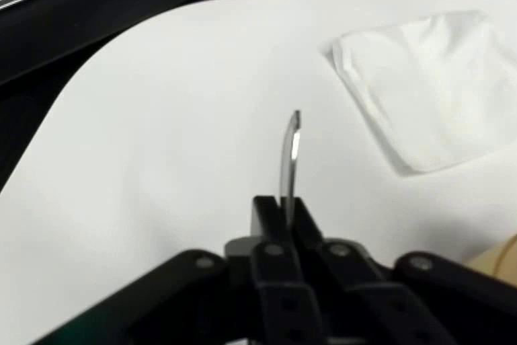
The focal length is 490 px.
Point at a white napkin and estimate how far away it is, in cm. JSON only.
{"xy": [449, 99], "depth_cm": 30.6}
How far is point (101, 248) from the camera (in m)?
0.259
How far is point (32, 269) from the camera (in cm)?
25.2
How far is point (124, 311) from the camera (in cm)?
10.2
